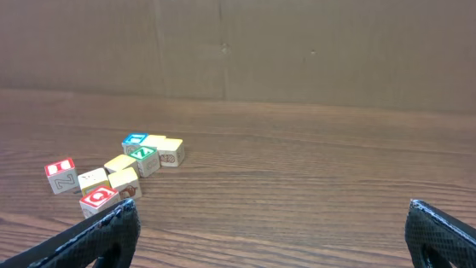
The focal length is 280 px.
> Estimate the camera's range to the pale wooden block at (61, 173). Spell it out.
Thirty-six centimetres
> Work out how far the gripper fingertips are from the green-printed cube at (147, 156). Spell it out.
Thirty-five centimetres
> Align with the pale wooden block at (61, 173): left or right?
Left
